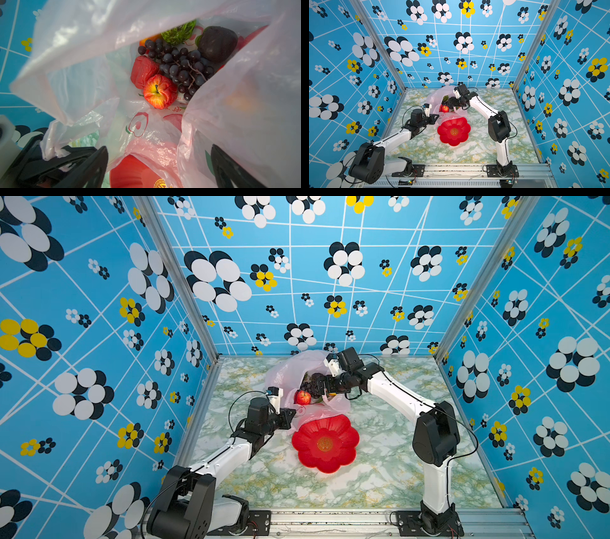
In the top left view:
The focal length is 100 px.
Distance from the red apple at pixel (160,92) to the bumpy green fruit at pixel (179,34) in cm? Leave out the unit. 12.3
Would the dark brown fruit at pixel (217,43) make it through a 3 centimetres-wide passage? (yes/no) no
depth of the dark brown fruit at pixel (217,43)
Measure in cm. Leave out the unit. 17.2
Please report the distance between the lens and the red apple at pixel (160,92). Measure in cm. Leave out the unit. 19.8
